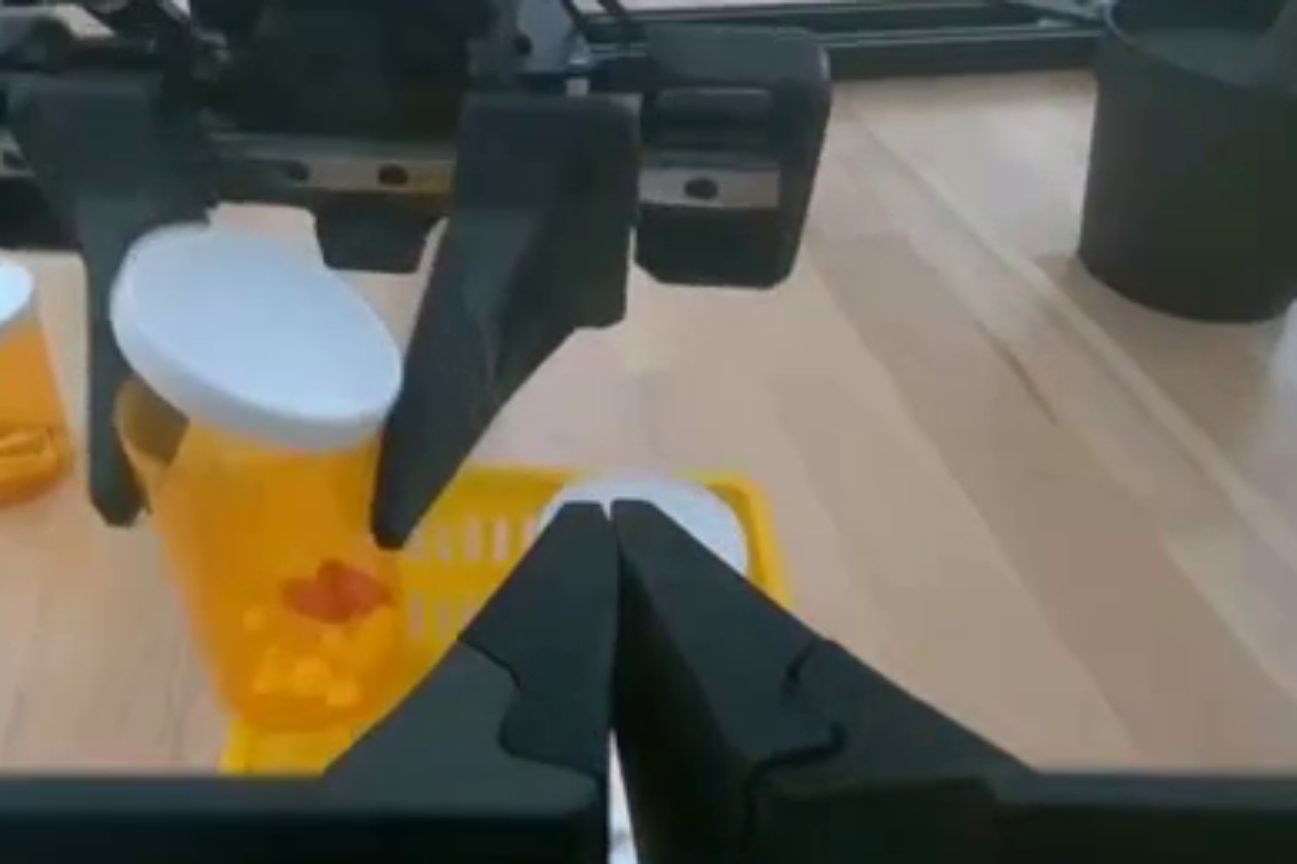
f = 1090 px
[request] Relative to the photo, should the white cap located at 255,338 be pushed down or up so it arrives at the basket located at 478,535?
[reply] Down
[request] Which direction, right or left, gets the basket located at 478,535 over to the white cap located at 255,338?
[reply] Left
[request] Is the white cap located at 255,338 thinner than 0.02 m in width? (Y/N)
[reply] N
